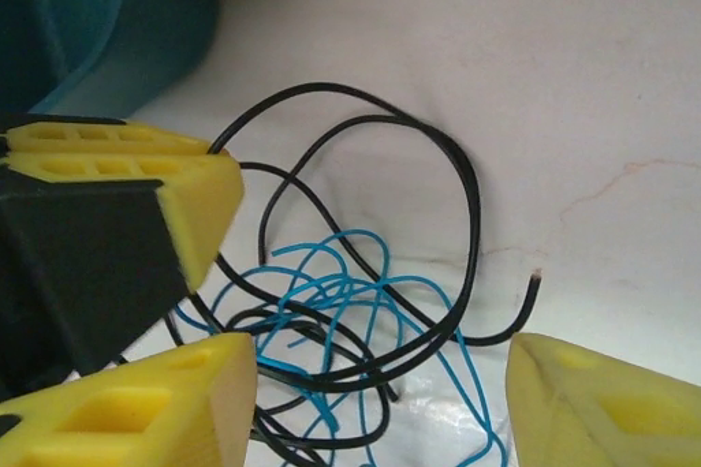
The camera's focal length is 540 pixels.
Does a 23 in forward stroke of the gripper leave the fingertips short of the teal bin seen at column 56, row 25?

No

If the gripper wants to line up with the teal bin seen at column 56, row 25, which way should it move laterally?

Left

